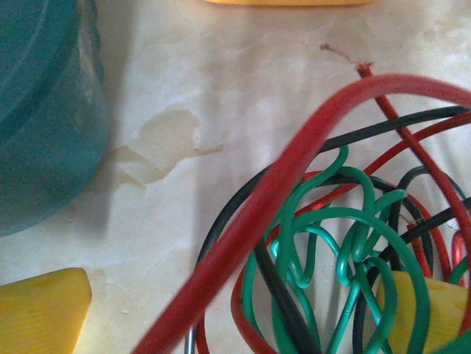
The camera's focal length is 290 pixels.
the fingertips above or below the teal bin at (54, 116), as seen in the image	below
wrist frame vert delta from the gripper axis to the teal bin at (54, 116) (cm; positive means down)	-5.6
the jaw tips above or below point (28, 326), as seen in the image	above
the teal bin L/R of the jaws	left
